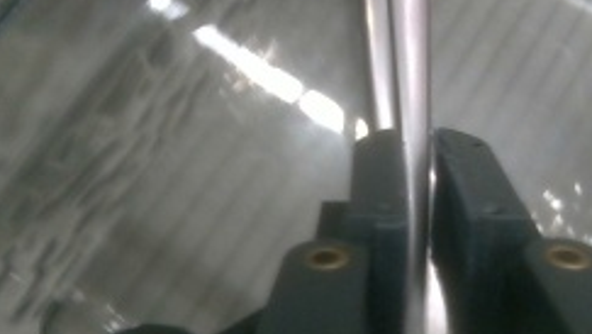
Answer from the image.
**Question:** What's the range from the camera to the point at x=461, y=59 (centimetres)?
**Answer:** 19.5 cm.

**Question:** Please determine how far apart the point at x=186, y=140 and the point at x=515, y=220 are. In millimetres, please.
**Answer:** Looks like 140 mm.

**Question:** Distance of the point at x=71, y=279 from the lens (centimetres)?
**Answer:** About 18.5 cm.

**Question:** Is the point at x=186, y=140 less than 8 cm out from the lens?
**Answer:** No

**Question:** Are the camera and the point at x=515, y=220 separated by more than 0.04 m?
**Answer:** Yes

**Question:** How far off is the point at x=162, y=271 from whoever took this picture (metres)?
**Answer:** It's roughly 0.187 m from the lens.

